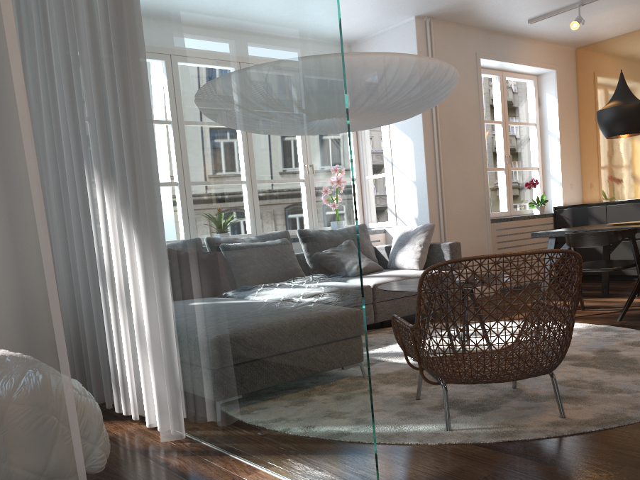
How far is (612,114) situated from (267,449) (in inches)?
167

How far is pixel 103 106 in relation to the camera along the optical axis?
2.89m

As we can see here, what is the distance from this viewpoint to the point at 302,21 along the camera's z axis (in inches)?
73.6

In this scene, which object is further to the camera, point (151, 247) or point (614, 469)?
point (151, 247)

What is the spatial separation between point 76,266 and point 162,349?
1194 millimetres

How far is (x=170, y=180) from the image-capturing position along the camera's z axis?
104 inches

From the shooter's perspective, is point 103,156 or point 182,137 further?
point 103,156

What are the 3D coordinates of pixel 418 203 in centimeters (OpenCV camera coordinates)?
(98, -35, 624)

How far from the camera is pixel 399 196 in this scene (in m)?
6.44

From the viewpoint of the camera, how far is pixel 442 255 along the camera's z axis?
18.2 ft

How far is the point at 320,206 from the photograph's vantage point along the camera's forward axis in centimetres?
187

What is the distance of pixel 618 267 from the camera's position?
15.1ft

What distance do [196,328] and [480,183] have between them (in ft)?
15.5

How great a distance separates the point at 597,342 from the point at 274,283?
2641 mm

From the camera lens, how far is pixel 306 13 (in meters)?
1.85

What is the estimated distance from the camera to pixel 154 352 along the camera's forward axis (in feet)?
8.30

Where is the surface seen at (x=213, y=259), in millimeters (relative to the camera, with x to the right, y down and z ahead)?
(-411, 78, 2423)

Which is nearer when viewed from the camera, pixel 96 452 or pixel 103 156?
pixel 96 452

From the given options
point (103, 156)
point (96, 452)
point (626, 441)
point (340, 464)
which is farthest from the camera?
point (103, 156)

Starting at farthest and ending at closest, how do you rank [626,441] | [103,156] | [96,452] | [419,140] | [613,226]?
1. [419,140]
2. [613,226]
3. [103,156]
4. [626,441]
5. [96,452]

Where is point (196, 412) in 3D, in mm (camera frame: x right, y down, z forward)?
(-535, 747, 2670)

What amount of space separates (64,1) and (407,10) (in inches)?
143

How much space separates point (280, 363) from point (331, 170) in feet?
2.31
